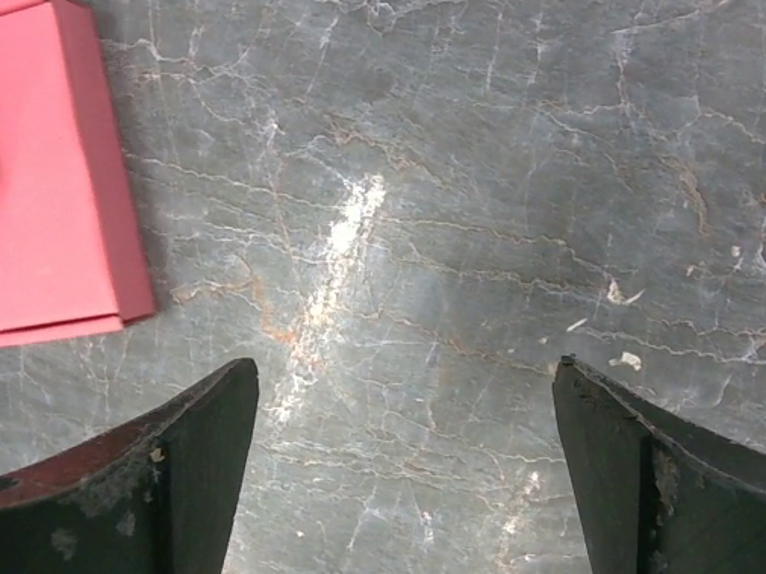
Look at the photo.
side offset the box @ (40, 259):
14.3 centimetres to the left
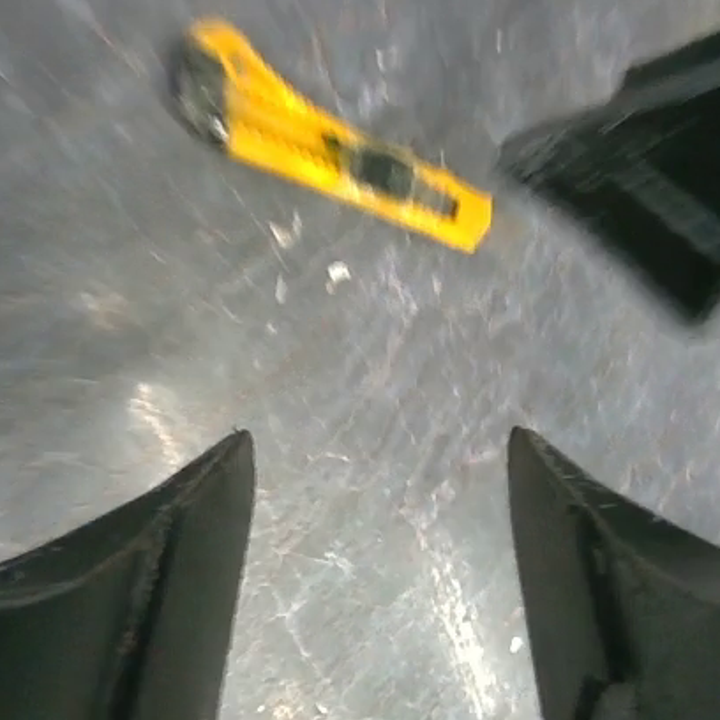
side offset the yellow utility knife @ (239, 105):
4.0 centimetres to the left
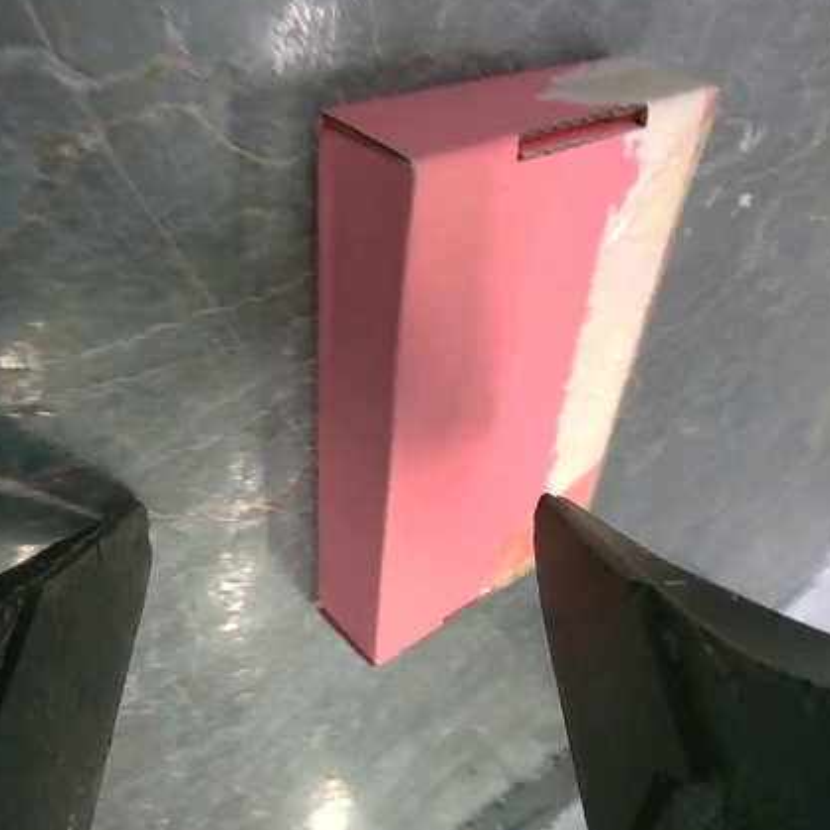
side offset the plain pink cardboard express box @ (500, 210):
2.8 centimetres to the right
